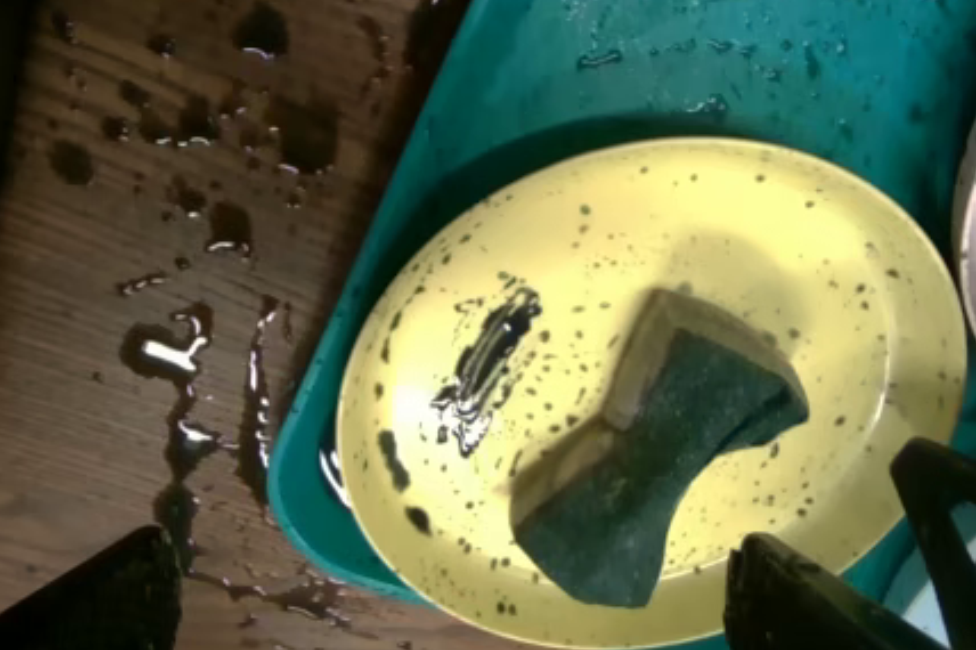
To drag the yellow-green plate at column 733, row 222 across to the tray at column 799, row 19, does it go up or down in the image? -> Up.
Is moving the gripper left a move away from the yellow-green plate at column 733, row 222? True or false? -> True.
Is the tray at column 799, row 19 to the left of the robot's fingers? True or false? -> False.
